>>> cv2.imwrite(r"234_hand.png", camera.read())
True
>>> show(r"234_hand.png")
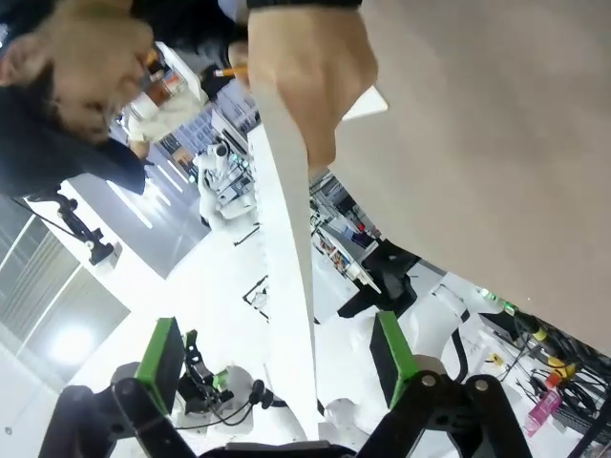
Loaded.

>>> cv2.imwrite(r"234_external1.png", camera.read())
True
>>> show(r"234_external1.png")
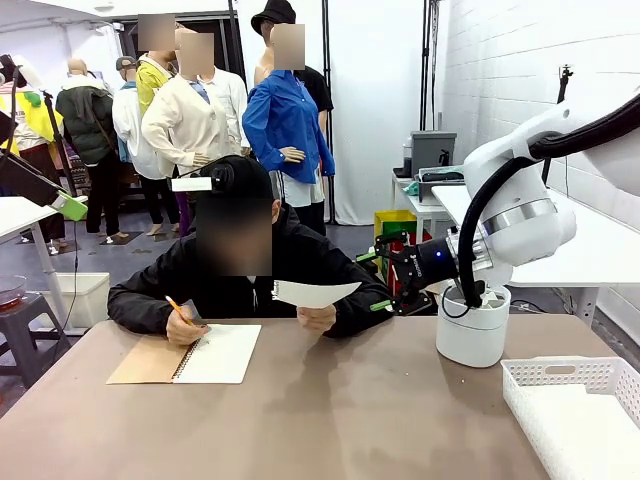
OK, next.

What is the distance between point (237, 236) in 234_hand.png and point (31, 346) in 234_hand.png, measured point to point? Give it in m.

3.52 meters

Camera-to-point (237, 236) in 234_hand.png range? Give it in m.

2.35 meters

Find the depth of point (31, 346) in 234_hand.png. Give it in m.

3.32 meters

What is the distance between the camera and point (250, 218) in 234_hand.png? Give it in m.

2.33 meters

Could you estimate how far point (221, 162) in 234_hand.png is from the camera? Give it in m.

2.09 meters

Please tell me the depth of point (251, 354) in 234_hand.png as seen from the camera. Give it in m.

3.02 meters

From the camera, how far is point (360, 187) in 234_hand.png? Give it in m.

0.71 meters

